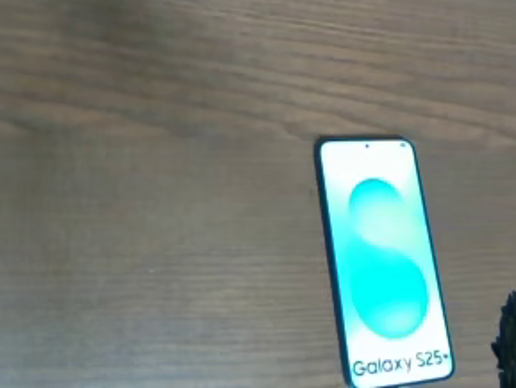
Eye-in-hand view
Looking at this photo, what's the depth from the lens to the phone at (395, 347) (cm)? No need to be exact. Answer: 36 centimetres.
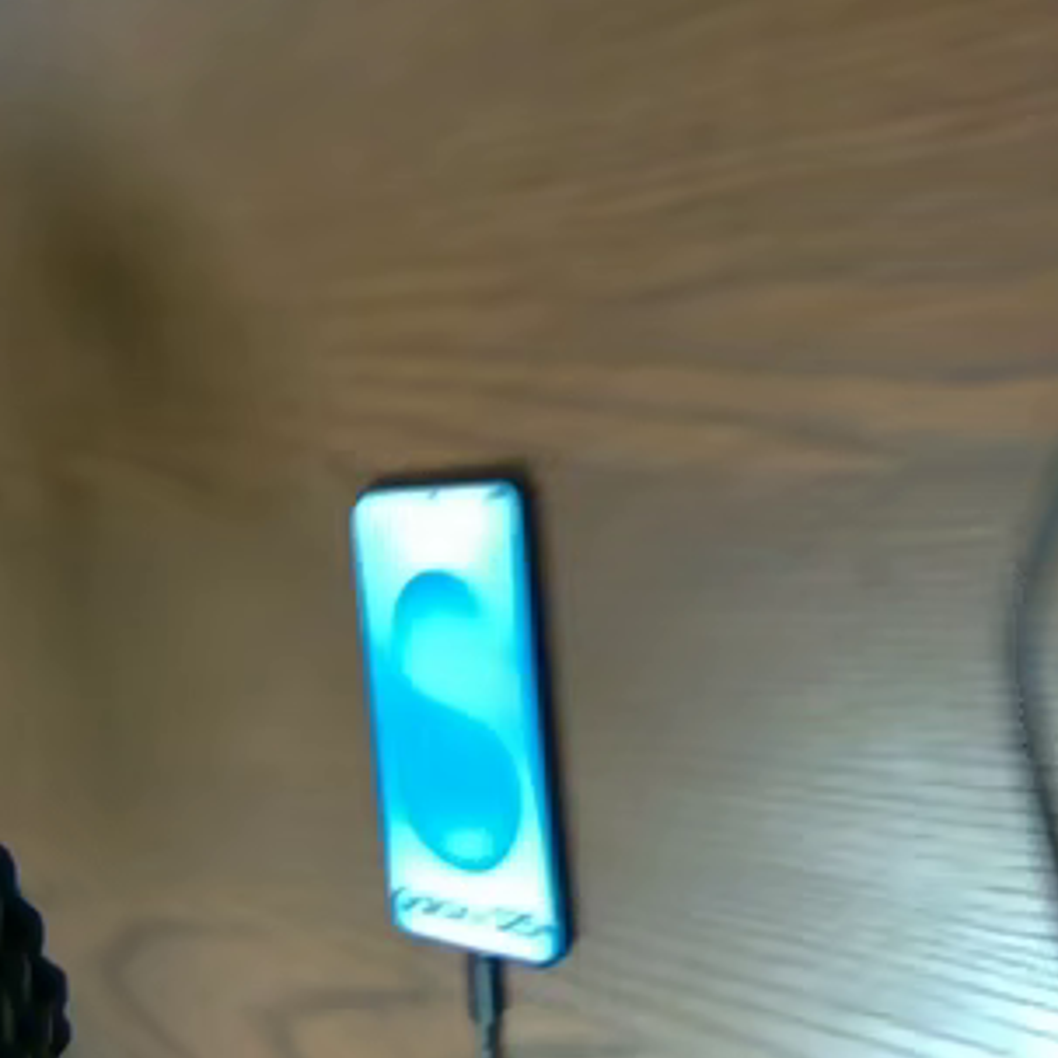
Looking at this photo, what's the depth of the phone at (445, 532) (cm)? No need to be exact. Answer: 37 centimetres.
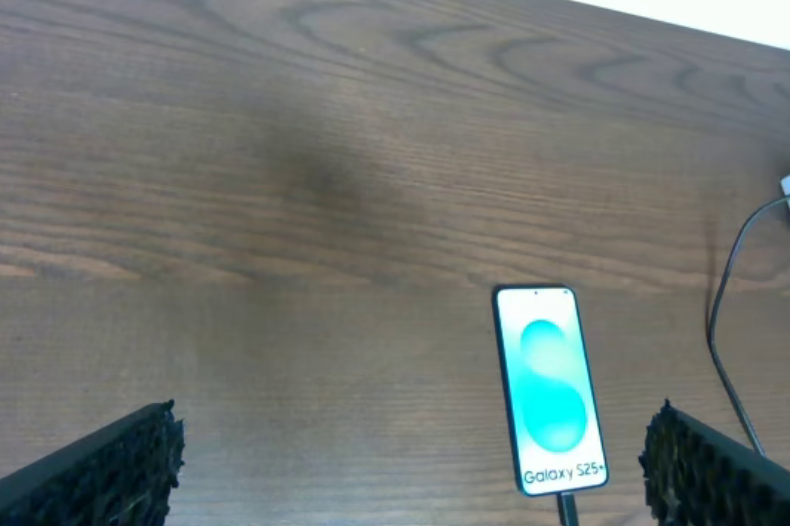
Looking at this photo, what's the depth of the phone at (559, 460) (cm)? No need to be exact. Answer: 36 centimetres.
